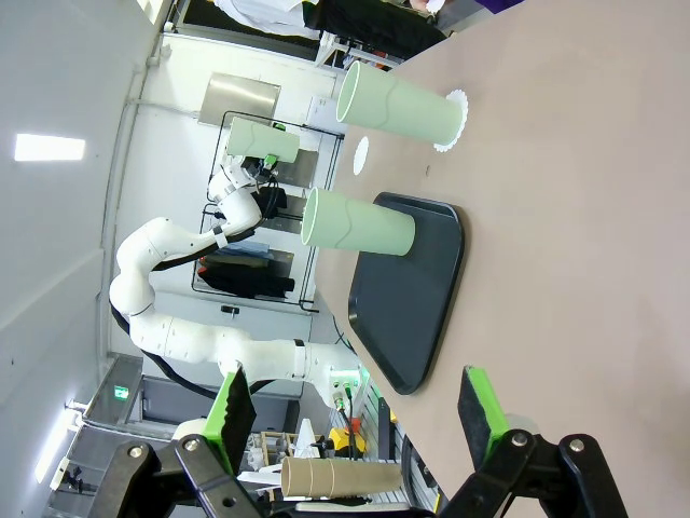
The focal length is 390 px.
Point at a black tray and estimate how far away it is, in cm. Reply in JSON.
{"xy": [415, 313], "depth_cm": 53.8}
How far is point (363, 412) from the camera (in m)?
1.006
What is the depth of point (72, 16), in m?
1.782
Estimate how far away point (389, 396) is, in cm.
57.7
